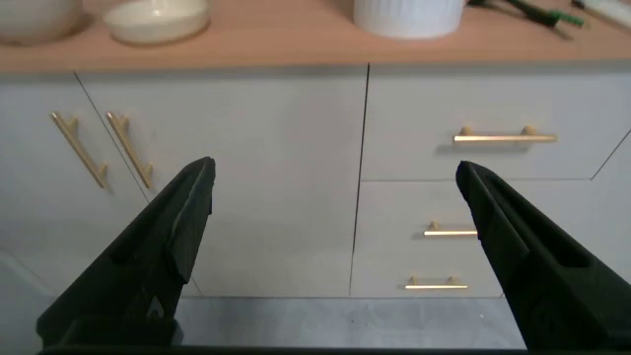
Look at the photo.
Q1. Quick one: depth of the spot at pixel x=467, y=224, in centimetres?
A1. 55.8 centimetres

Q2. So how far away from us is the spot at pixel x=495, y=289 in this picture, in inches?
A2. 28.4 inches

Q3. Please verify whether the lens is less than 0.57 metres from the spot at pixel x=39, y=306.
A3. no

